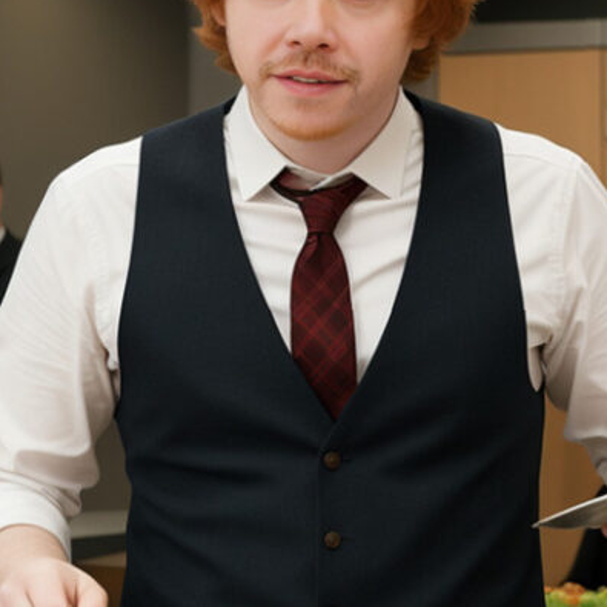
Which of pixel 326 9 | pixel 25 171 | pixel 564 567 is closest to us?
pixel 326 9

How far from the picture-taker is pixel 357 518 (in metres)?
1.57

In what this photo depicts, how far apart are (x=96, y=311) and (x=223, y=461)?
0.18 m

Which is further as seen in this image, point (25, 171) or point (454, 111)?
point (25, 171)

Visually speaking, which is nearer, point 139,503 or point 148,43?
point 139,503

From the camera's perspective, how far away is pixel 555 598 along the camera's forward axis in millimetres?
2745

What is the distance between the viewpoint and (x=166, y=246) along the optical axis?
1654 mm

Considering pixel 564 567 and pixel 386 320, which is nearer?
pixel 386 320

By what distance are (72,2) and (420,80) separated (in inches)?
242

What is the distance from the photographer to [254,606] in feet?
5.21

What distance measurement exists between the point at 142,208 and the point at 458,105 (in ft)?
20.8

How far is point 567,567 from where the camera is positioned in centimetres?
625

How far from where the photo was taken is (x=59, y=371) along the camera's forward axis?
1.65 meters

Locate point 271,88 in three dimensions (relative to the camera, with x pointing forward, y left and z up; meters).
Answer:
(1.51, 0.03, 0.18)

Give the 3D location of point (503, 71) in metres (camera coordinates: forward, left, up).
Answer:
(7.96, -0.89, 1.03)

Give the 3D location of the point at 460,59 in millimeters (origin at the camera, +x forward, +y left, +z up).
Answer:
(8052, -705, 1099)

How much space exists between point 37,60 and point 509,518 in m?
6.23

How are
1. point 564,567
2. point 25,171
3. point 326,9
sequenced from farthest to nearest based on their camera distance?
1. point 25,171
2. point 564,567
3. point 326,9

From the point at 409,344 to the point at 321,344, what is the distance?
0.08 m

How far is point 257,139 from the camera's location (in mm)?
1677

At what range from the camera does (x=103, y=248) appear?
165 cm

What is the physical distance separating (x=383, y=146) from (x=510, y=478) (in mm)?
327

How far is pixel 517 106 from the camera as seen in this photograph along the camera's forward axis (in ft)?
26.0
